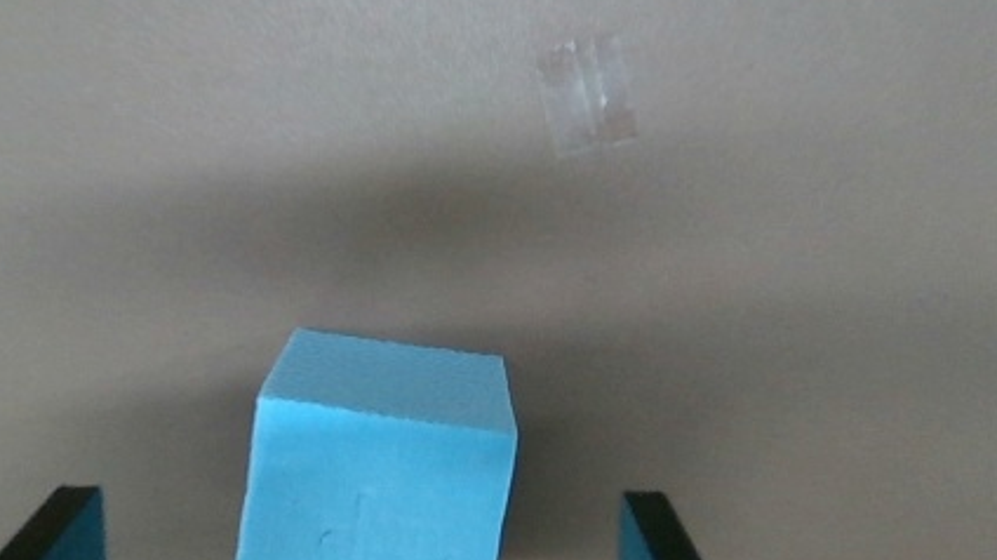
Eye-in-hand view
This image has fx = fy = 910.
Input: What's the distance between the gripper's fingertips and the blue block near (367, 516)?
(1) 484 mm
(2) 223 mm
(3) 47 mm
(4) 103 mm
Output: (3) 47 mm
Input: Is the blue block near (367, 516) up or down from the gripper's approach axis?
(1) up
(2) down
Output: (2) down
